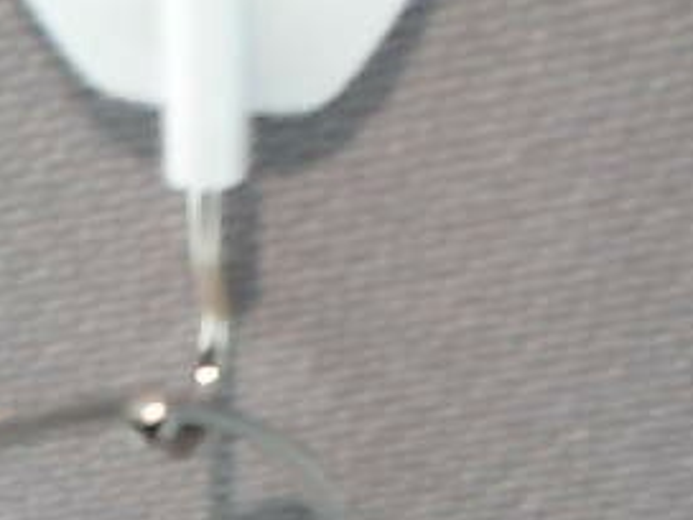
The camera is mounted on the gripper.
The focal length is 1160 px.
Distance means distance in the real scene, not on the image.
**Question:** Please determine how far apart the spot at <268, 289> and the spot at <197, 444> are.
**Answer:** 1.7 cm

**Question:** Checking: how far is the spot at <286, 360> from my camera right now?
**Answer:** 9.5 cm

**Question:** What depth does the camera see the spot at <159, 516> at?
**Answer:** 10.4 cm

**Question:** What is the distance between the camera and the spot at <645, 93>?
**Answer:** 8.2 cm

**Question:** the depth at the spot at <14, 294>?
**Answer:** 9.4 cm

**Question:** Estimate the camera's range to the spot at <248, 404>.
**Answer:** 9.7 cm

